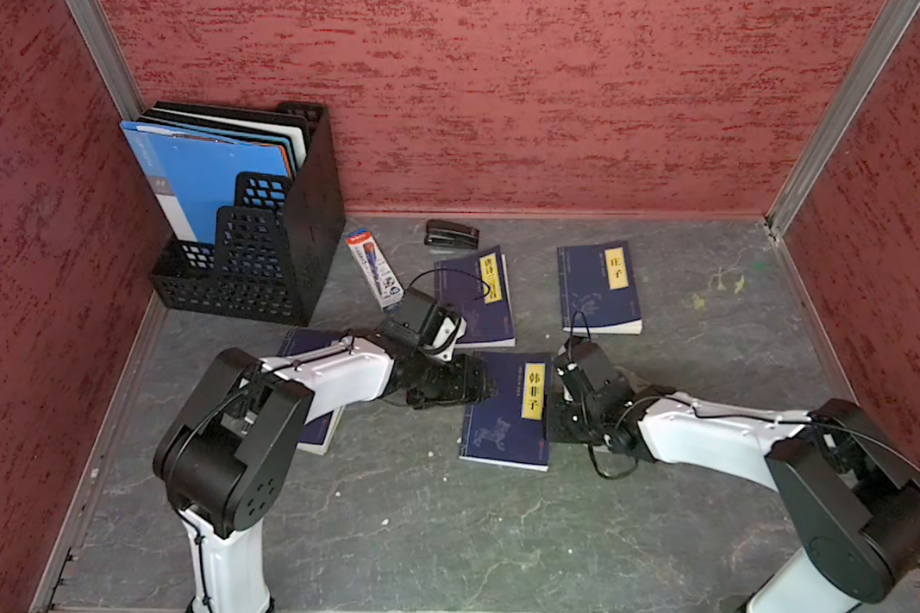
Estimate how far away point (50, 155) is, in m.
0.87
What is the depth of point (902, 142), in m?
0.94
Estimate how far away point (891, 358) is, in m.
0.96
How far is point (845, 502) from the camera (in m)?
0.47
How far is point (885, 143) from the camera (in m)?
0.98
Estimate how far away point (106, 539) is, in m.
0.85
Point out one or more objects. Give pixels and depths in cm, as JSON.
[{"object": "black mesh file organizer", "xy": [273, 222], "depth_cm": 86.7}, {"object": "dark folders in organizer", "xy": [291, 130], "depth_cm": 91.7}, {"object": "blue folder in organizer", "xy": [198, 178], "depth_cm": 92.7}]
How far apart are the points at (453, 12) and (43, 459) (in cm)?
86.0
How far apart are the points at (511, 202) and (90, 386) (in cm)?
79.7
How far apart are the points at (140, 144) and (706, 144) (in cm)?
94.1
